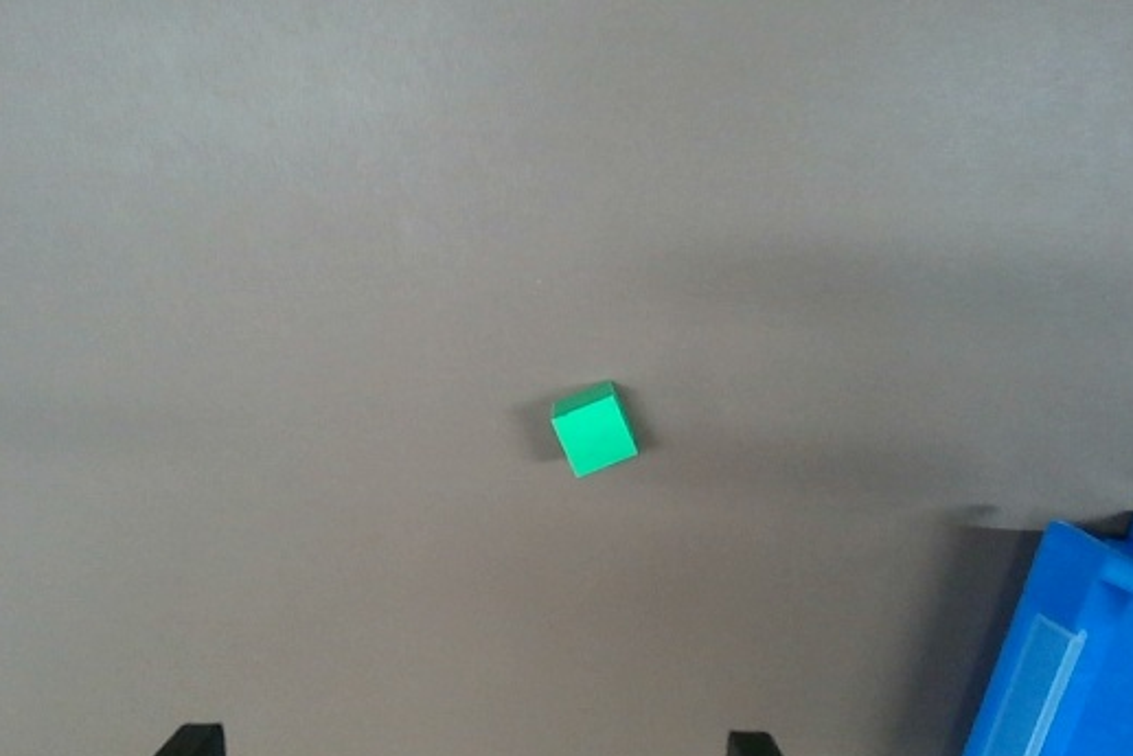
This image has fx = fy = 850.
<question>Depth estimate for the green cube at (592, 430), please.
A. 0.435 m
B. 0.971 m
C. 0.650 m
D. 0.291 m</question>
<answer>A.</answer>
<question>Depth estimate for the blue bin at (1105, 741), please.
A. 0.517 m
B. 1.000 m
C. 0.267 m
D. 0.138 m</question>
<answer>A.</answer>
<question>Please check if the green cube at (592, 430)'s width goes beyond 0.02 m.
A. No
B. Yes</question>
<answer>B.</answer>
